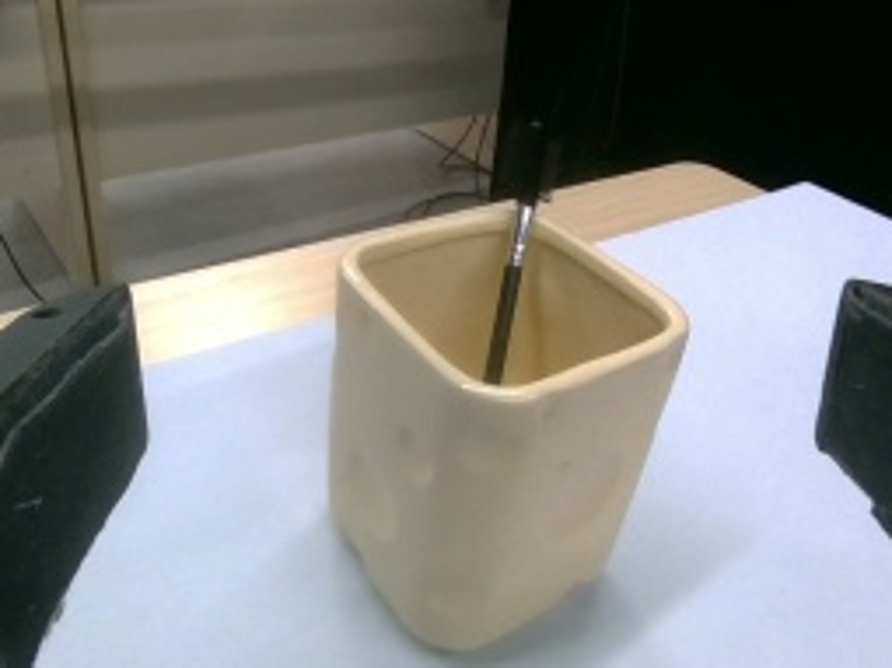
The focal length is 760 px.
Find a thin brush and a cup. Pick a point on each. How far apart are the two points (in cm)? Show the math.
Thin brush: at (515, 281), depth: about 24.9 cm
Cup: at (501, 438), depth: about 18.1 cm
Gap across the image: about 3.9 cm
Depth gap = 24.9 - 18.1 = 6.8 cm
Distance = sqrt(gap across the image^2 + depth gap^2) = sqrt(3.9^2 + 6.8^2) = 7.8 cm
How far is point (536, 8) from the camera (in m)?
1.34
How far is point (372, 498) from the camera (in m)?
0.23
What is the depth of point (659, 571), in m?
0.27
